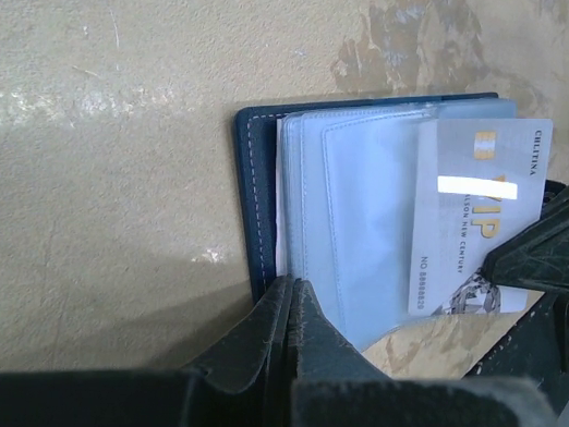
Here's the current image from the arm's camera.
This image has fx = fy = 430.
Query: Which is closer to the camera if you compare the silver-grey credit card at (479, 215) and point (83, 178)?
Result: point (83, 178)
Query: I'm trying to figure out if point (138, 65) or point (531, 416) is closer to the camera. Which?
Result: point (531, 416)
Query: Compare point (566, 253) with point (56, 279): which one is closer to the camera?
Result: point (56, 279)
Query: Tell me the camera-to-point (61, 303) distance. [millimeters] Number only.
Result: 110
